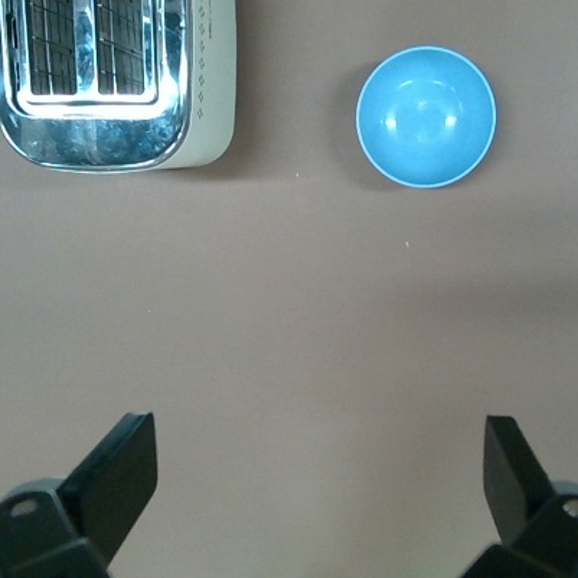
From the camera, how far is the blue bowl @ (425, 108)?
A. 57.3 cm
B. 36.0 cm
A
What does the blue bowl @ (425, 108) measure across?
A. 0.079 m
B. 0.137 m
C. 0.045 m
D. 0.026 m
B
